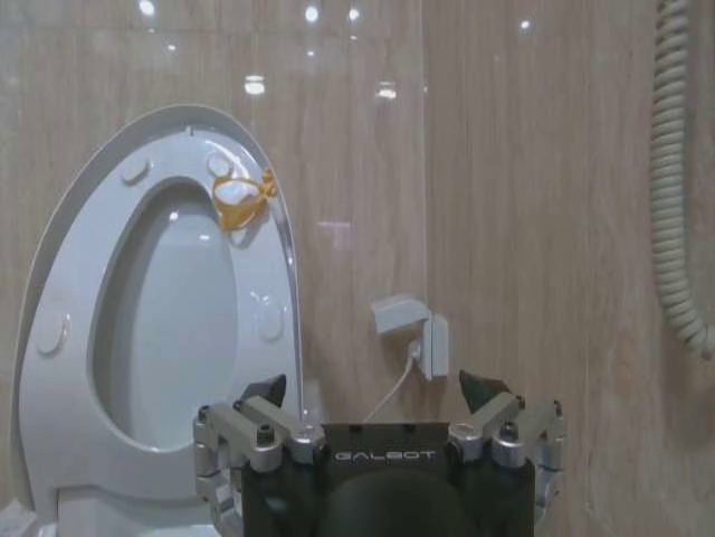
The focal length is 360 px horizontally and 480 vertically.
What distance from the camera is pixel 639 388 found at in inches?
11.42

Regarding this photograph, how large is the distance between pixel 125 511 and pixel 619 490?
599mm

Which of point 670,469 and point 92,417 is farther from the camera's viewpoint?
point 92,417

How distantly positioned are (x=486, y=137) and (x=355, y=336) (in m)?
0.45

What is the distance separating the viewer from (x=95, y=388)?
19.62 inches

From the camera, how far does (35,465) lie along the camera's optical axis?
47.4cm

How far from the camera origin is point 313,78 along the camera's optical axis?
0.87 meters

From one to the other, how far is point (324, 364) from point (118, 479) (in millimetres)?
431

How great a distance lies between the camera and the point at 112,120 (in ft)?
2.61

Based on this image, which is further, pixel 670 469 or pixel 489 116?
pixel 489 116

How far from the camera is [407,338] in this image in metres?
0.85

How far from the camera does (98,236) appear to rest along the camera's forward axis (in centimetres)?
53.7

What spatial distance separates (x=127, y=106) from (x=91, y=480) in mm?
611

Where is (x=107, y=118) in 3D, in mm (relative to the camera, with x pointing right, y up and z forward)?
(-569, 261, 795)

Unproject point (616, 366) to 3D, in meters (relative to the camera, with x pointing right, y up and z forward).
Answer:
(0.218, -0.059, 0.313)

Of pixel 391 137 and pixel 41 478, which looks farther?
pixel 391 137

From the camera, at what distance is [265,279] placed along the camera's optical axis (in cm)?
52.8

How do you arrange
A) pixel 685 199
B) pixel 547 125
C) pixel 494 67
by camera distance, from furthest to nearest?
pixel 494 67 > pixel 547 125 > pixel 685 199

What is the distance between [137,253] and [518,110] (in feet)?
1.90

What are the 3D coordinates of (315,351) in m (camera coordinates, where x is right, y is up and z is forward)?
(-0.110, -0.132, 0.835)

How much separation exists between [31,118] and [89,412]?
0.60m

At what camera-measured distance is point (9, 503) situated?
47.7cm

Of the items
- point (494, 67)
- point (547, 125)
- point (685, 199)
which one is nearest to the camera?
point (685, 199)
